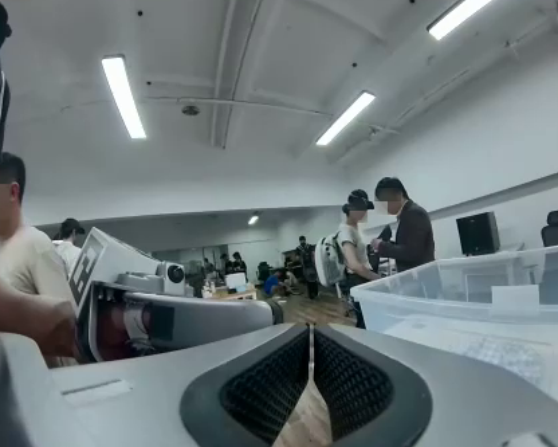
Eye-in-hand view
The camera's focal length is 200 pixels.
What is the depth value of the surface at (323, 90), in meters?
2.62 m.
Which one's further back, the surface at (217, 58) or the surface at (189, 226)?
The surface at (189, 226).
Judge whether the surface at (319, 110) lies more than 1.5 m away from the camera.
Yes.
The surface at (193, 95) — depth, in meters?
2.54 m.
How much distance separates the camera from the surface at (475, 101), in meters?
1.73 m.
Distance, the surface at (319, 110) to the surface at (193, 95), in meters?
1.96 m.
